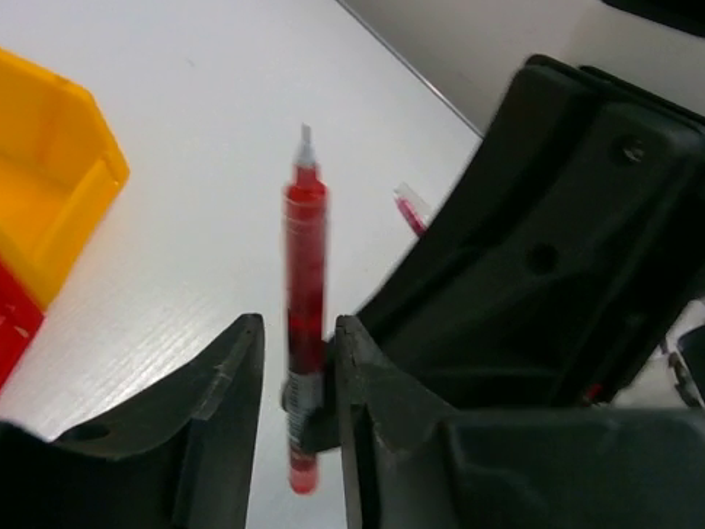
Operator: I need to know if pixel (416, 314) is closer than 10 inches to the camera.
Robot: yes
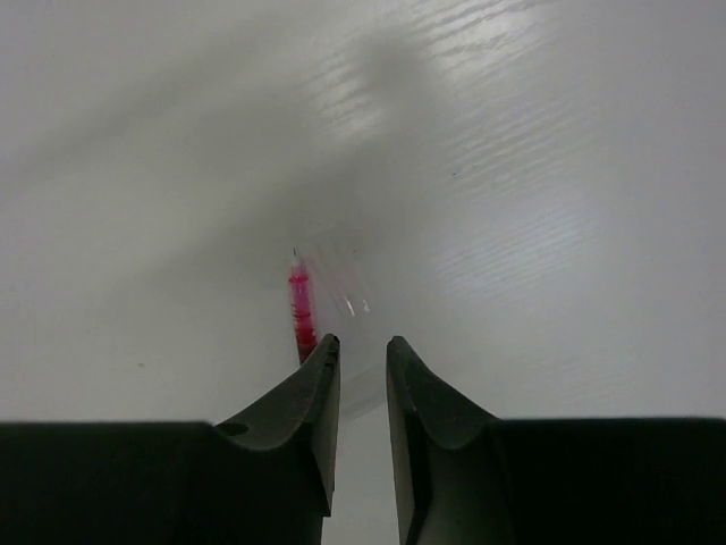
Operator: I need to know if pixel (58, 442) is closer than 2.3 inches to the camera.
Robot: yes
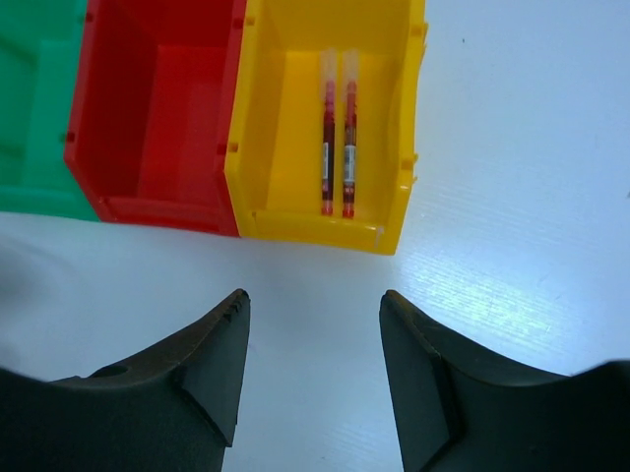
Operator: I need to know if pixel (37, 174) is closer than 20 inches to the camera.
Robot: yes
